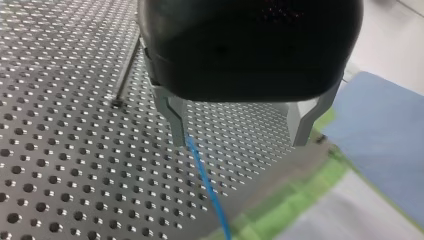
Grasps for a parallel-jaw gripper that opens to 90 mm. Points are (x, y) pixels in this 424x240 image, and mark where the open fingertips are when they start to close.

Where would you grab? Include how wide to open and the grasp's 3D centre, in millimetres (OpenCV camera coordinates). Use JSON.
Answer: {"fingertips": [[108, 79], [131, 87]], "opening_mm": 30, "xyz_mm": [-124, -60, 395]}

